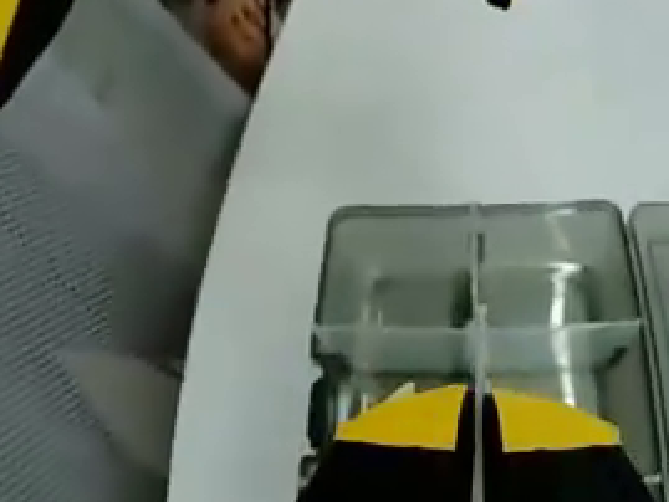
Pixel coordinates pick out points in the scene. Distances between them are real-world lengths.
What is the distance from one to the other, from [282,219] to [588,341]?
0.532 feet

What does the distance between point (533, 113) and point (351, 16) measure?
0.519 feet

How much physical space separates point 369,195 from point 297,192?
1.56 inches

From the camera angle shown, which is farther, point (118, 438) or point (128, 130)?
point (128, 130)

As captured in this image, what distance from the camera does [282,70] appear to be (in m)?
0.334

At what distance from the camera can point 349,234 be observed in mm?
208

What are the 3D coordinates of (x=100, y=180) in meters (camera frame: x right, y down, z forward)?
(-0.123, -0.030, 0.253)

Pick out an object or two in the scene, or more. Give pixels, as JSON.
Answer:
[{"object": "cross", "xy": [478, 324]}]

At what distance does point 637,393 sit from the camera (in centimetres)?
15.8

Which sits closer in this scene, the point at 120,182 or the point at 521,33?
the point at 120,182

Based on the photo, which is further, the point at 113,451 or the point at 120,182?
the point at 120,182

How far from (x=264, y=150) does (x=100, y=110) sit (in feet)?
0.322

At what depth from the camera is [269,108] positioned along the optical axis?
0.317m

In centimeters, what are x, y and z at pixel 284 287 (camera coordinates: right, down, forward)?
(-2.4, 1.7, 25.2)

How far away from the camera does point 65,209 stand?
23.8 centimetres

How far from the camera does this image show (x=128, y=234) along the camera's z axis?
26.2cm

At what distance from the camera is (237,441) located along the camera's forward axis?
0.722 ft

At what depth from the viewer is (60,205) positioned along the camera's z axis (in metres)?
0.237
